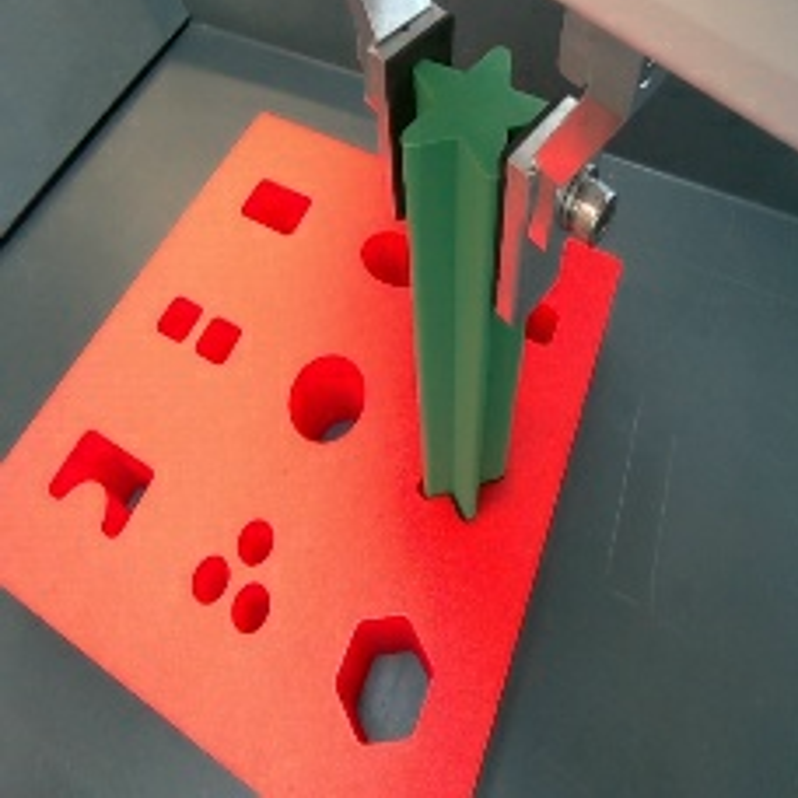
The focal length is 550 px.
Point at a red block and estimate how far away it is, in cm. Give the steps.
Location: (215, 505)
Opposite edges: (73, 371), (533, 567)
Size in pixels = sqrt((533 - 73)^2 + (567 - 371)^2) = 500 px
Physical size: about 22.5 cm
Depth = focal length * physical size / size in pixels = 550 * 22.5 / 500 = 24.8 cm
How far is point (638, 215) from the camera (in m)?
0.360
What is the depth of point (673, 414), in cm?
29.9
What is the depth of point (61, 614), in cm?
21.4
